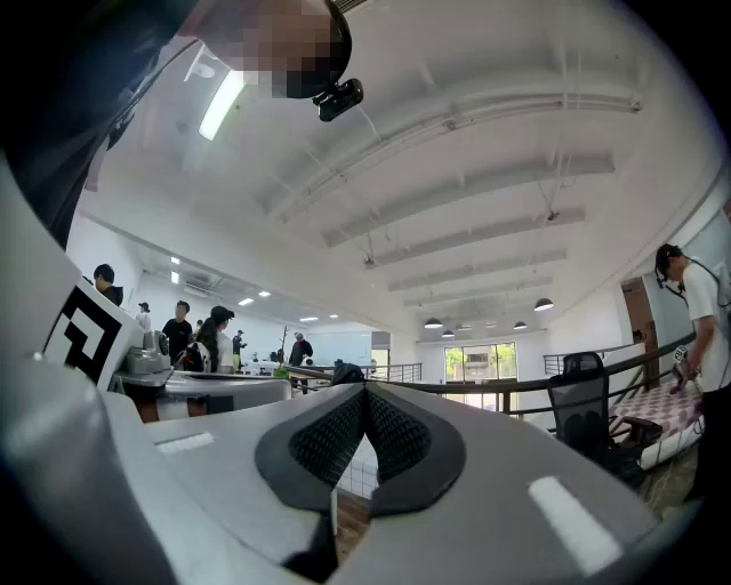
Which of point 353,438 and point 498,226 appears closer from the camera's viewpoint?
point 353,438

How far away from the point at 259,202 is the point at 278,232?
60.3 centimetres

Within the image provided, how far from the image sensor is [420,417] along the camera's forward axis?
0.063m

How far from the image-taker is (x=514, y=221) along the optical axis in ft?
8.615

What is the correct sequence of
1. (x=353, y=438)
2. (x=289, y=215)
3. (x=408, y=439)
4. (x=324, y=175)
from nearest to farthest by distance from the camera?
(x=408, y=439) < (x=353, y=438) < (x=324, y=175) < (x=289, y=215)

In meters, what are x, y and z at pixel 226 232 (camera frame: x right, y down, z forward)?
(-2.093, -0.947, 2.095)

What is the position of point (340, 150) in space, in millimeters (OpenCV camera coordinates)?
(-289, -1669, 1629)

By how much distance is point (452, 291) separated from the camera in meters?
5.079

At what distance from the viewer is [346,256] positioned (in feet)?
12.842

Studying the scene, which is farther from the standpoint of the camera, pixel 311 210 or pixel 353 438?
pixel 311 210

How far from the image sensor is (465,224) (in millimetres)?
2939

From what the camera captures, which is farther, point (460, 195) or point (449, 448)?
point (460, 195)

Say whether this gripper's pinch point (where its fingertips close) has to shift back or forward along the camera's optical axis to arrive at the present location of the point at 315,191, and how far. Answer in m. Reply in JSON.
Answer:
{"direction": "forward", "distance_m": 1.966}

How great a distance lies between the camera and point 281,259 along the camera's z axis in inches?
111.09

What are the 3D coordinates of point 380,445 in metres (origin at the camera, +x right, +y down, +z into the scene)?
(0.008, 0.086, 0.080)

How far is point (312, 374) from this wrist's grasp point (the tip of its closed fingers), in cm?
228.8

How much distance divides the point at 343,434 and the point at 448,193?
9.899 feet

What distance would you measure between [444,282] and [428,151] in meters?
3.478

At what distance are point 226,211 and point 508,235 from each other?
516.0 centimetres

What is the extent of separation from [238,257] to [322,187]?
5.310 feet

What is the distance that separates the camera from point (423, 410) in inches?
2.64

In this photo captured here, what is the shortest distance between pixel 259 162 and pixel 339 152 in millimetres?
1067

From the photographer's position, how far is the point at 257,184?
6.547ft

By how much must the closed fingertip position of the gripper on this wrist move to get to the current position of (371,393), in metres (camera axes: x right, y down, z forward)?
(0.010, 0.006, -0.010)

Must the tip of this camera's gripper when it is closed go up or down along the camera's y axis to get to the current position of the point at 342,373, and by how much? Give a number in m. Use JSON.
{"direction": "down", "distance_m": 0.689}

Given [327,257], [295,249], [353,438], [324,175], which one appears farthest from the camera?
[327,257]

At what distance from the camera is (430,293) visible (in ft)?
16.857
